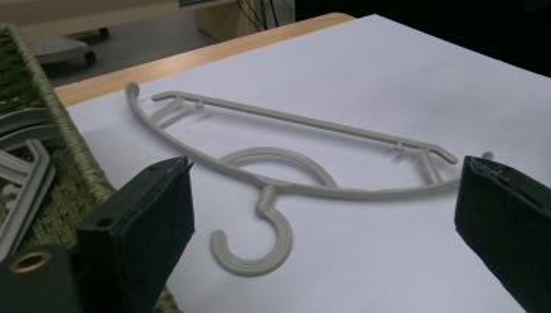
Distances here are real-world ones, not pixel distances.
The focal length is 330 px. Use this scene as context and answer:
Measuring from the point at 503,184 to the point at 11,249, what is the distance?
301mm

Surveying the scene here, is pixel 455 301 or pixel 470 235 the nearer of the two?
pixel 470 235

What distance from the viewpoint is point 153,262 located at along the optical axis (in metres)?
0.077

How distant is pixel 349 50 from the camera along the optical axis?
0.546 m

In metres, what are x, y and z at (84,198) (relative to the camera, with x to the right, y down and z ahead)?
(-0.162, 0.036, 0.284)

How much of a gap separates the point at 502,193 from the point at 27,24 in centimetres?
151.5

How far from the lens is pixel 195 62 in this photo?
0.521 meters

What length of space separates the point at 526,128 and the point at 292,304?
0.371 metres

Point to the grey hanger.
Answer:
(295, 171)

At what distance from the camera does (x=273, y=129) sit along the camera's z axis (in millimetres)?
377

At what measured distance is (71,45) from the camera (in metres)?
1.654

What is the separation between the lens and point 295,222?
0.281 metres

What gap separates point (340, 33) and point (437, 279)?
1.583 feet

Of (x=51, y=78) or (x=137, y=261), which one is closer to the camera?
(x=137, y=261)

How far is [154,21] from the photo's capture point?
7.229ft

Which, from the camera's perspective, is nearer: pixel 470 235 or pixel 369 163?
pixel 470 235

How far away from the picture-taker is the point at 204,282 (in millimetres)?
240

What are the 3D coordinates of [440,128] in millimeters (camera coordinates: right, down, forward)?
(203, -35, 388)
